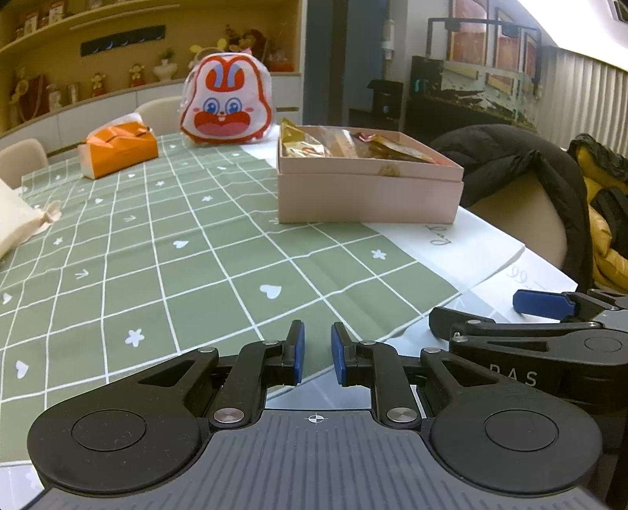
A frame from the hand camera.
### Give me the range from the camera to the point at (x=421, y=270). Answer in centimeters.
approx. 24.9 centimeters

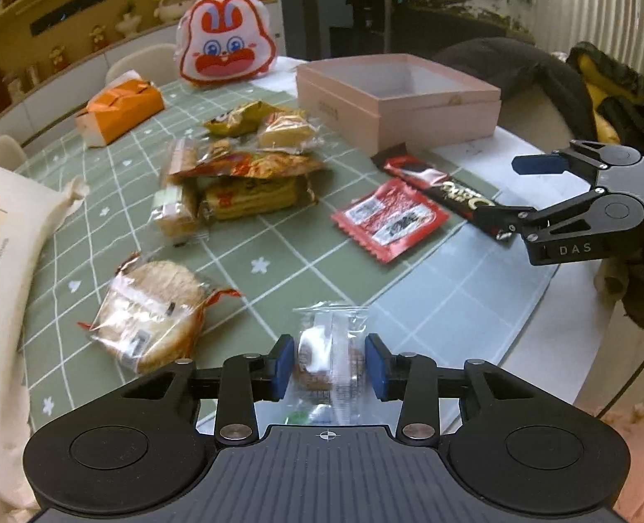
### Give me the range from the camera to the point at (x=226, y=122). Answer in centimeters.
approx. 33.2 centimeters

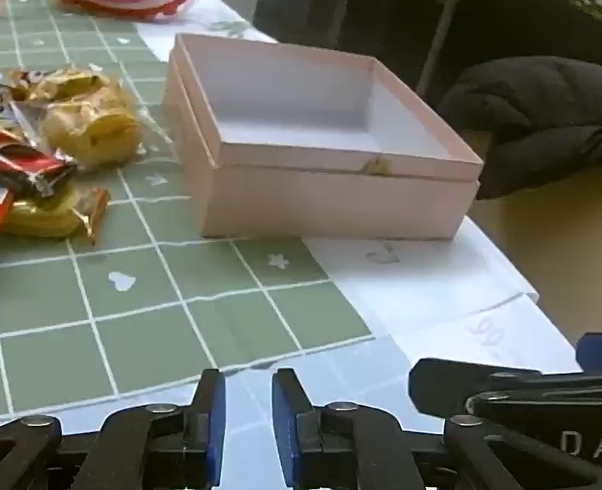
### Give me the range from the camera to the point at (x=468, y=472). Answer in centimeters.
approx. 7.8 centimeters

